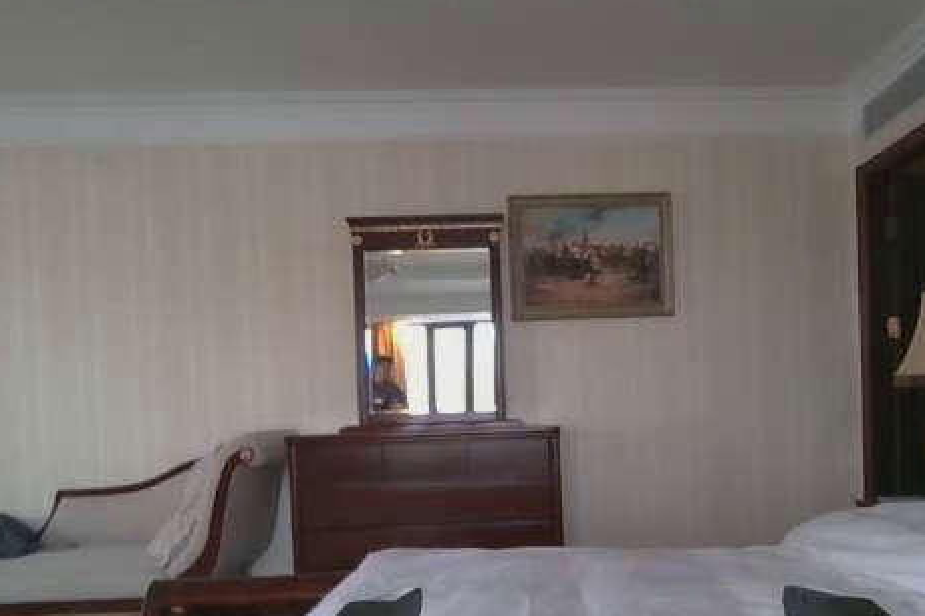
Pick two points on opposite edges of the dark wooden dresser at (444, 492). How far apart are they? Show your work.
Actual size ≈ 113.5 cm
Endpoints: (292, 502), (560, 485)
Size in pixels = sqrt((560 - 292)^2 + (502 - 485)^2) = 269 px
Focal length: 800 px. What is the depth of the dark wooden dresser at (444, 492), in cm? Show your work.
Distance from the camera = focal length * actual size / size in pixels = 800 * 113.5 / 269 = 337.5 cm
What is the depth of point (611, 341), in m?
3.90
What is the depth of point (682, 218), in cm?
390.7
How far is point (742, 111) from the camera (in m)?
3.90
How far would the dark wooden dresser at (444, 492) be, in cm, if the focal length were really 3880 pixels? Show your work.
Distance from the camera = focal length * actual size / size in pixels = 3880 * 113.5 / 269 = 1637.1 cm
